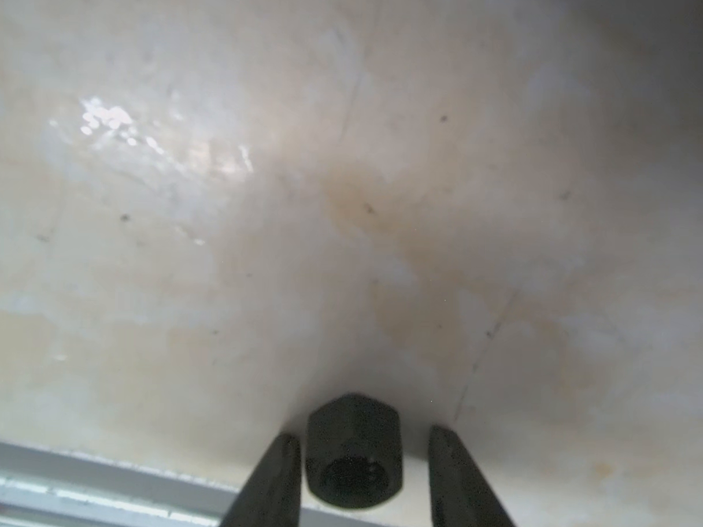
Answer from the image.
Can you tell how far the black nut is from the camera? A rough figure will do. Spell it out.
Answer: Eight centimetres.
Ignore everything else; how wide is the black nut? A rough figure will do. Spell it out.
Answer: Two centimetres.
